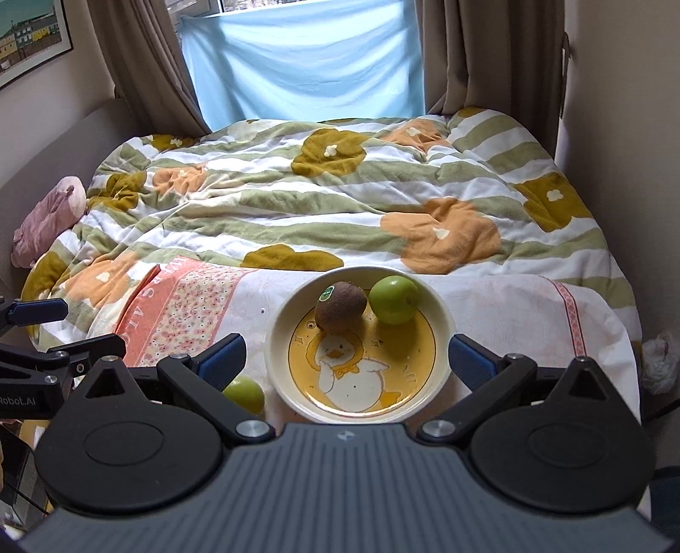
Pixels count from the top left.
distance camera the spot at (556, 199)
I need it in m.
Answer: 0.698 metres
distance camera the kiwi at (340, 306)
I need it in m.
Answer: 0.333 metres
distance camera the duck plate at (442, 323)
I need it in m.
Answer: 0.321 metres
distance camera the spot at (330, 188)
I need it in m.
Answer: 0.871 metres
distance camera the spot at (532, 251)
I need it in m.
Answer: 0.621 metres
